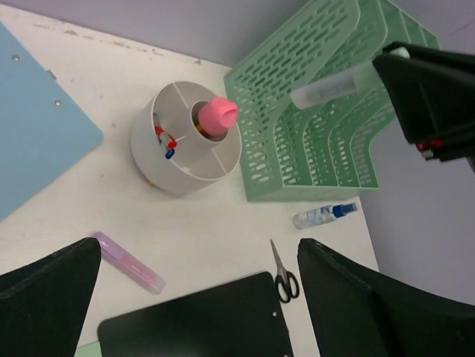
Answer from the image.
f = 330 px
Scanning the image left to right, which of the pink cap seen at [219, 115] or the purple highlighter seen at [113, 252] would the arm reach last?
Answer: The pink cap.
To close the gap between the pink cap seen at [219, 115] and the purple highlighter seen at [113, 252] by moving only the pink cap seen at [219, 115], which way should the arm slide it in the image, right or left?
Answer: Left.
